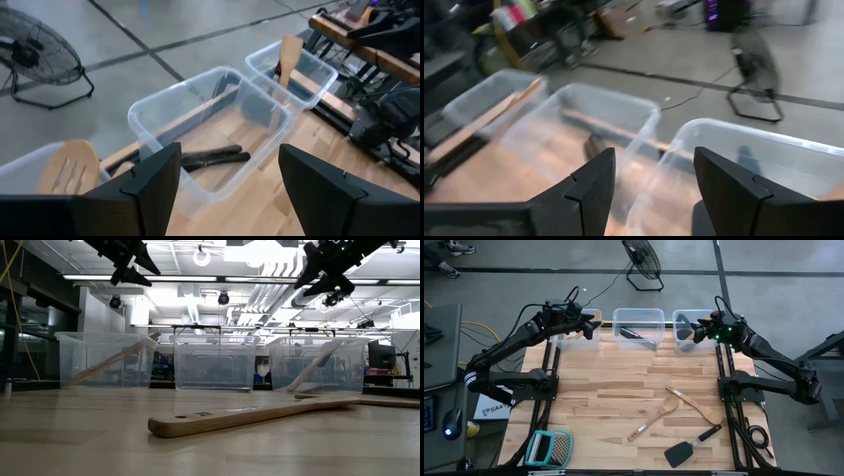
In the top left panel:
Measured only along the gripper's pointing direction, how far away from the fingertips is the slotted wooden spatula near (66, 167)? Looks like 0.10 metres.
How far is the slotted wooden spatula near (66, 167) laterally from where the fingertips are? 0.17 metres left to line up with the slotted wooden spatula near (66, 167).
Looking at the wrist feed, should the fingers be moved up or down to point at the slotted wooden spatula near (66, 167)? Nudge it down.
